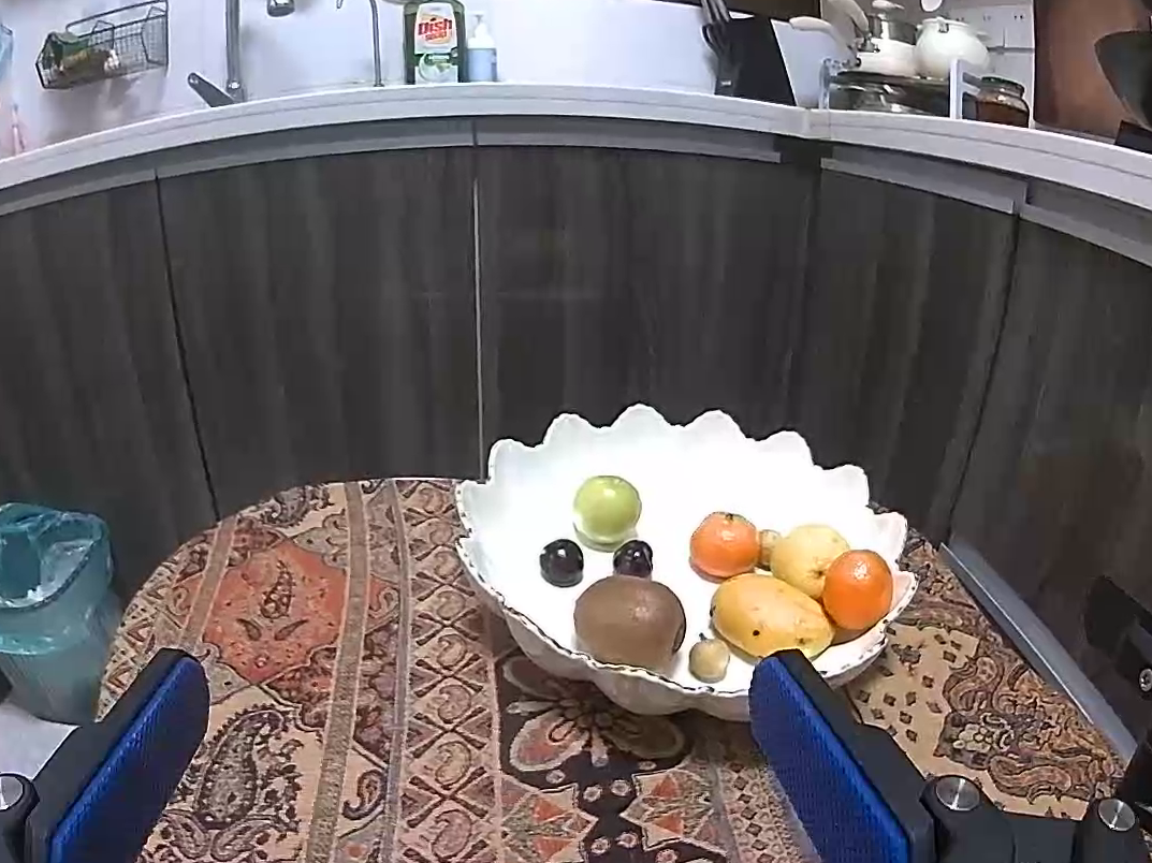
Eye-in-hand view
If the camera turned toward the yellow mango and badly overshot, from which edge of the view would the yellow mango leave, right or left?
left

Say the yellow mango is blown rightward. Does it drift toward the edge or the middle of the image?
the edge

